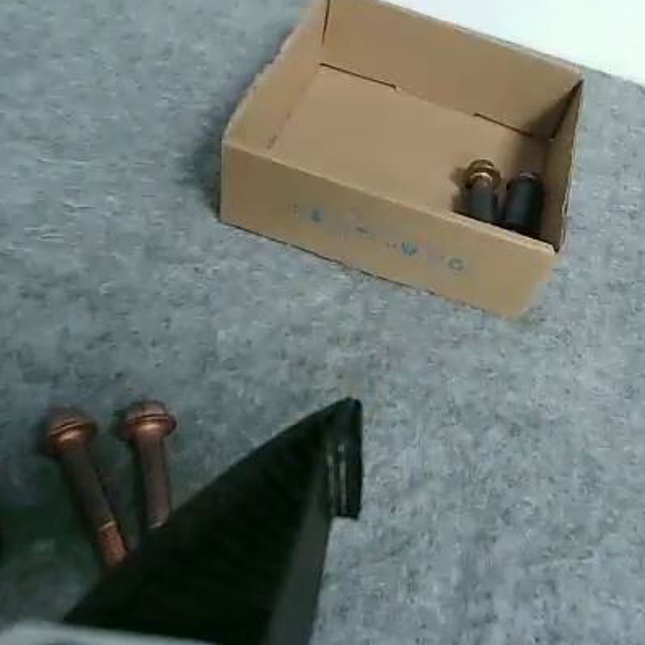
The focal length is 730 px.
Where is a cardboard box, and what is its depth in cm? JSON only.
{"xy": [354, 136], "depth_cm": 38.6}
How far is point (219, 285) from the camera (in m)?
0.311
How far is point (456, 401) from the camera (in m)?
0.301
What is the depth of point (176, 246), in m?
0.319
